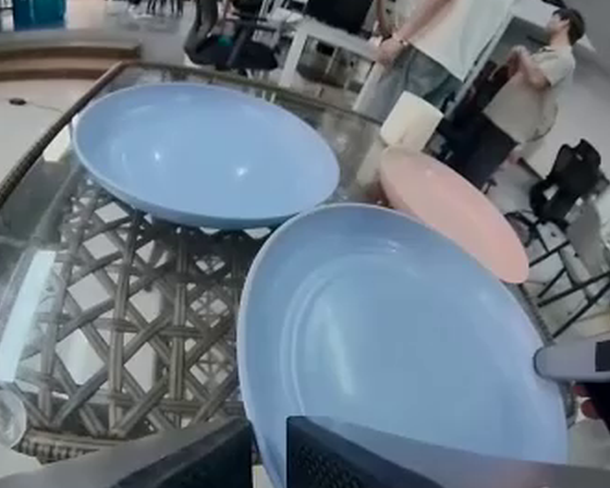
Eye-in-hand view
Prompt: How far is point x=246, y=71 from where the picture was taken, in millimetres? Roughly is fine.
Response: about 1710 millimeters

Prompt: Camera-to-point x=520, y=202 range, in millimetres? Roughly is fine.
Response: about 3573 millimeters

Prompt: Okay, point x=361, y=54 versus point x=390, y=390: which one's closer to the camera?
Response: point x=390, y=390

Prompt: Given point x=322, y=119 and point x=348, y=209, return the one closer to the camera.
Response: point x=348, y=209

